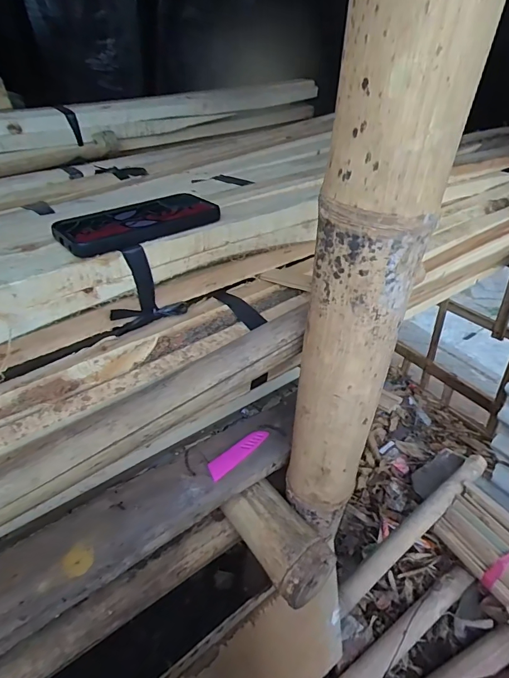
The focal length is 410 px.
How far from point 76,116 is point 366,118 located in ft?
2.471

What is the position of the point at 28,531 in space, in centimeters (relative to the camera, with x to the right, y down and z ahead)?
(-26.0, 22.1, 47.5)

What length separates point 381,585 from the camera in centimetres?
91.4

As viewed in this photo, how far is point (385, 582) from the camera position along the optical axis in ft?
3.013

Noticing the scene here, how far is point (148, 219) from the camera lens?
0.441m

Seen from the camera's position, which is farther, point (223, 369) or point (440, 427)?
point (440, 427)

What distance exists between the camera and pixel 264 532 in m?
0.505

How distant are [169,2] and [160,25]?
2.55 inches

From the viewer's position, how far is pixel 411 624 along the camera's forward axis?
822 millimetres

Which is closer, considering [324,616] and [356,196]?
[356,196]

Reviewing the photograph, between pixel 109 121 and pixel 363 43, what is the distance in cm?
72.2

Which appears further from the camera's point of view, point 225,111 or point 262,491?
point 225,111

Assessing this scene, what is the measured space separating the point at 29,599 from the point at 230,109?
1.027 meters

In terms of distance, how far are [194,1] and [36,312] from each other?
131.6 centimetres

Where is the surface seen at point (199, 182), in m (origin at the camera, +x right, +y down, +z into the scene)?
(-0.085, -0.242, 0.639)

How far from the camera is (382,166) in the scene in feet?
0.870

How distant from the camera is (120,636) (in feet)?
2.627

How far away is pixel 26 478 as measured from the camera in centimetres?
31.9

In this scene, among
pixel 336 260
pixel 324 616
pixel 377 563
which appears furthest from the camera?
pixel 377 563

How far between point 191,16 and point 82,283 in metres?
1.275

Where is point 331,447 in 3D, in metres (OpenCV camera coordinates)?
(0.083, 0.117, 0.447)

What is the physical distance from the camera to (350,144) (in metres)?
0.271

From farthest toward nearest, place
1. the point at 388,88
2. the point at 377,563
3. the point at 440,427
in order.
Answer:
the point at 440,427, the point at 377,563, the point at 388,88
